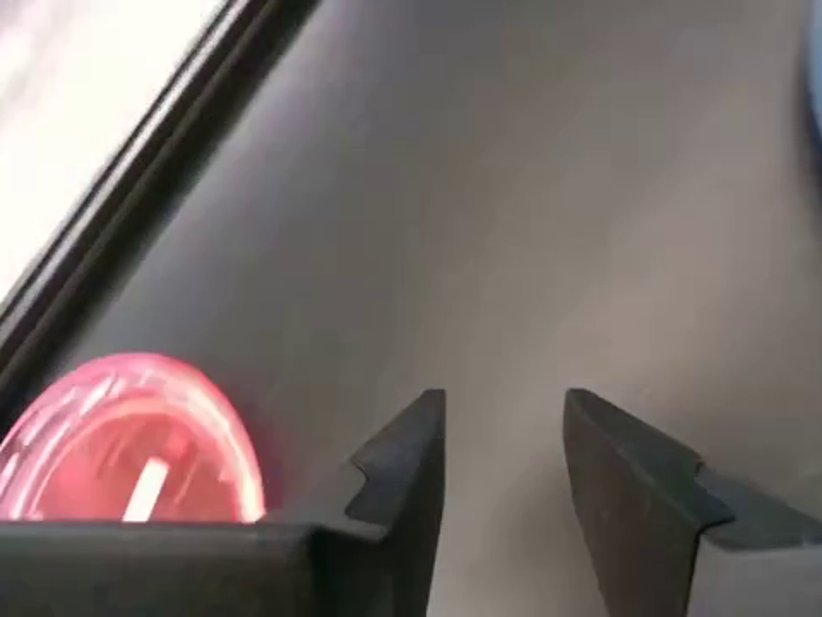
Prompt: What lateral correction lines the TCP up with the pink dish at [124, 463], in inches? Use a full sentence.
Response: For the fingers to line up with the pink dish at [124, 463], the hand should shift 6.1 inches left.

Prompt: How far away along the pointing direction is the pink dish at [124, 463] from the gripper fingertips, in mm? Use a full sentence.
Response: The forward offset of the pink dish at [124, 463] from the gripper's fingertips along the gripper's pointing direction is 110 millimetres.

